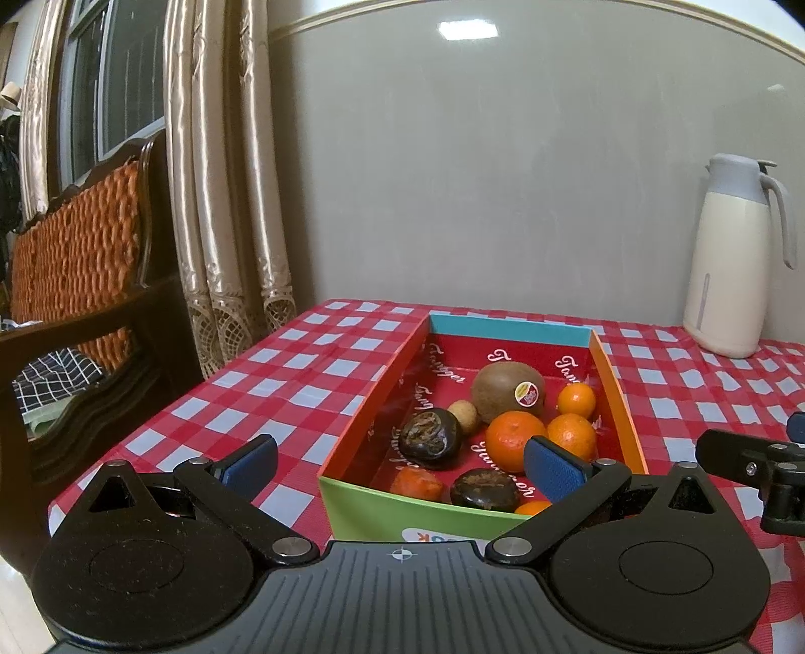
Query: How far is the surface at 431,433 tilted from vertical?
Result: Approx. 56°
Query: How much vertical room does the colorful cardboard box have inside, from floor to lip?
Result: Approx. 2.2 inches
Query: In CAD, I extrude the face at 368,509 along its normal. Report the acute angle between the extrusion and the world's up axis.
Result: Approx. 89°
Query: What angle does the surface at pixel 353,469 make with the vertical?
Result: Approx. 4°
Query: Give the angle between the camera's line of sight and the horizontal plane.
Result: Approx. 22°
